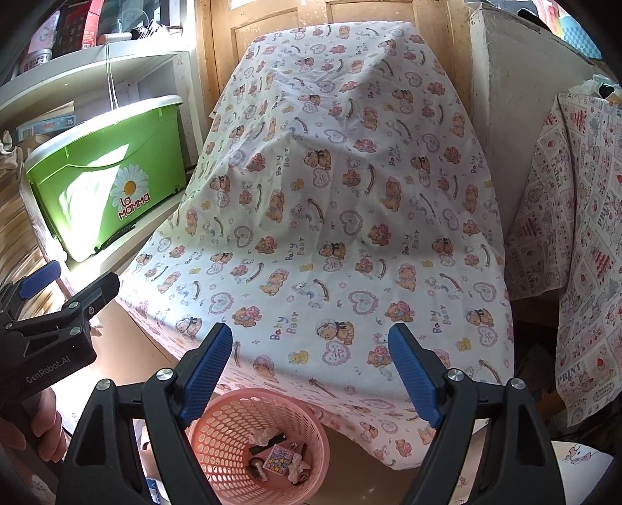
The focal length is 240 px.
From where the camera stands, is the small patterned box located at column 278, row 459 or the bear-print cloth located at column 342, row 218 closer? bear-print cloth
From where the camera stands, is the spot at column 217, row 412 or the spot at column 404, row 150 closer? spot at column 404, row 150
From where the camera stands, is the spot at column 406, row 308 or the spot at column 258, row 124 closer? spot at column 406, row 308
From where the camera stands, is the spot at column 455, row 375 or the spot at column 454, row 314 closer? spot at column 455, row 375
